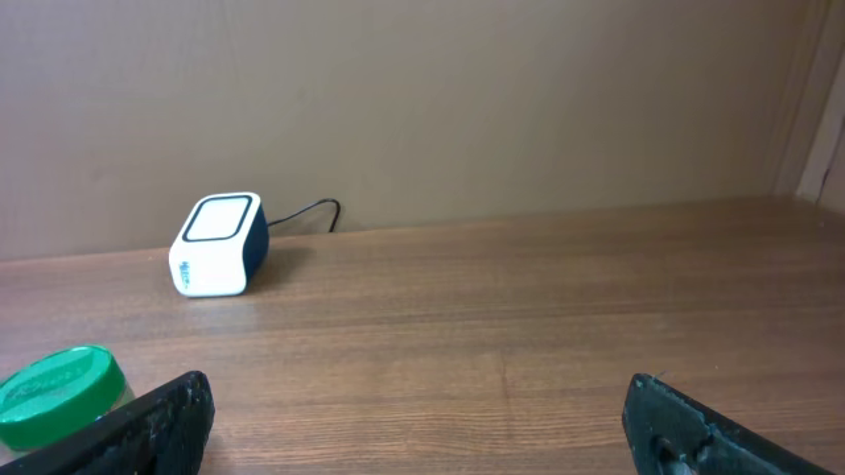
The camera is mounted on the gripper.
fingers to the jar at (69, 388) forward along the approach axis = 12cm
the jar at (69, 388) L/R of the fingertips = left
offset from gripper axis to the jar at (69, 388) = left: 21cm, down: 12cm
